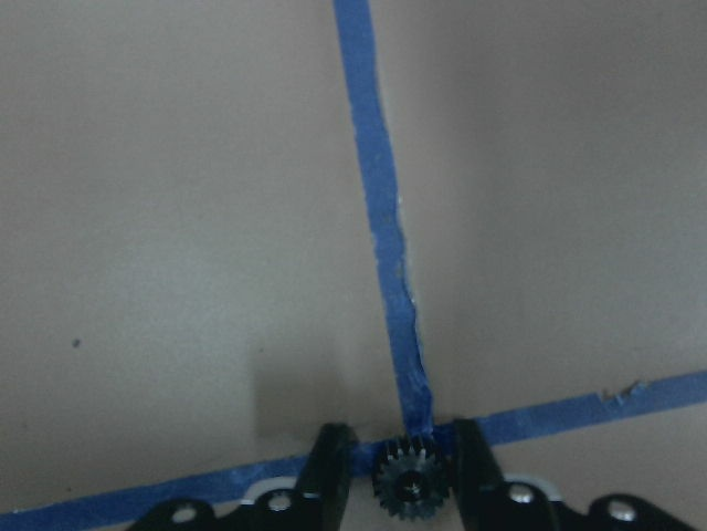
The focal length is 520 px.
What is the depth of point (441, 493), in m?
0.147
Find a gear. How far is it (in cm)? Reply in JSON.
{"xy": [411, 486], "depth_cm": 14.6}
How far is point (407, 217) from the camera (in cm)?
14.8
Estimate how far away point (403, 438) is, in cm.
15.3
